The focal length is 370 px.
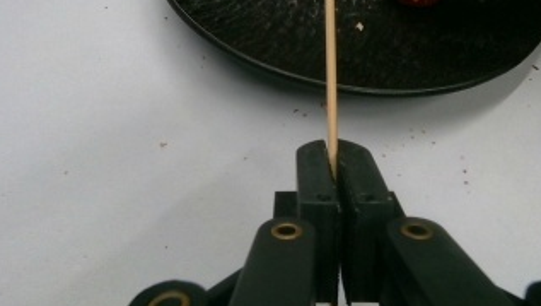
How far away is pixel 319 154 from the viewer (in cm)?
9.6

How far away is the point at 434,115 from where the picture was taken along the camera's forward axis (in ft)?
0.542

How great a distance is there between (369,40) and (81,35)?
5.55 inches

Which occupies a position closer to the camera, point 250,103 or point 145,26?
point 250,103

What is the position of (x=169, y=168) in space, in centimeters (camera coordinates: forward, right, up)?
(14.9, -4.0, -0.6)

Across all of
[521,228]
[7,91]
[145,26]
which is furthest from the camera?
[145,26]

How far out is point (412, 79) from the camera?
0.488 ft

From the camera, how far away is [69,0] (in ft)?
0.654

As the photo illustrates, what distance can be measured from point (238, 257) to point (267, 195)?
26 millimetres

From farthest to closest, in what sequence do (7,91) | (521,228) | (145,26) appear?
1. (145,26)
2. (7,91)
3. (521,228)

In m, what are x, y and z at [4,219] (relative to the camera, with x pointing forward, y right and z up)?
(0.137, -0.095, -0.024)

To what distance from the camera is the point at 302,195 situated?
8.0 cm

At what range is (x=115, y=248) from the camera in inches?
5.21

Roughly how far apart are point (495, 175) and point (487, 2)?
98 millimetres

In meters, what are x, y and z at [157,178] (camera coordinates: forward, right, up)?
(0.147, -0.043, -0.010)

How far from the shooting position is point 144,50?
0.597 ft

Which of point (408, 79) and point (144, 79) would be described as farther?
point (144, 79)

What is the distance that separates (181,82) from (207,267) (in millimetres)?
85

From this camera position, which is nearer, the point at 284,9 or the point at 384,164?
the point at 384,164

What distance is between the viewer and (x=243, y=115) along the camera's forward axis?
0.535ft

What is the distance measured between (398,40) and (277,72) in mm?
70

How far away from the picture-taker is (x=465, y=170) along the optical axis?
0.493 ft

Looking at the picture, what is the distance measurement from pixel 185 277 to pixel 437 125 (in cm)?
12.2
